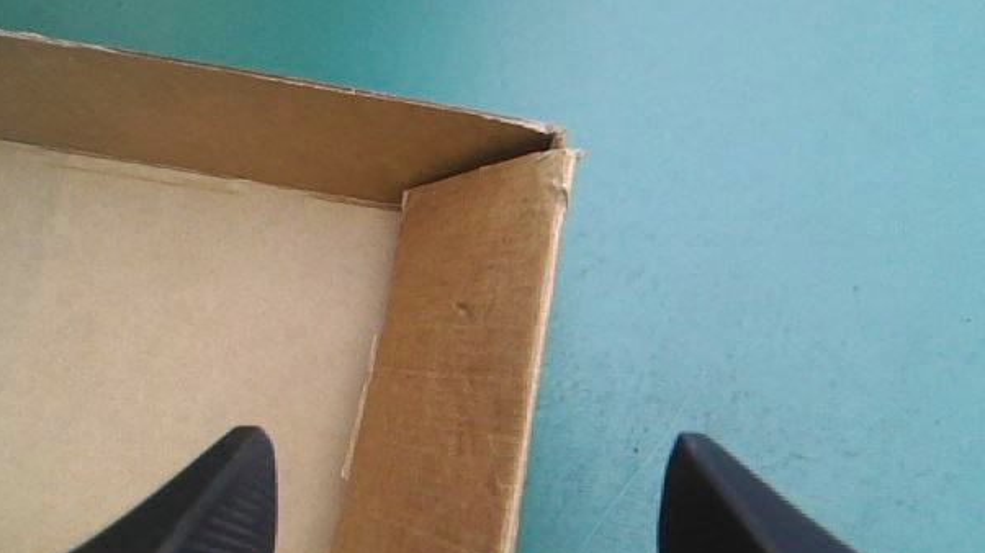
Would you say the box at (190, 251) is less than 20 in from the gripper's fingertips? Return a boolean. true
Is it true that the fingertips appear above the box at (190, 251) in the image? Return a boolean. false
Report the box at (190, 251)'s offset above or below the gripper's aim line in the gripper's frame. 1.8 in down
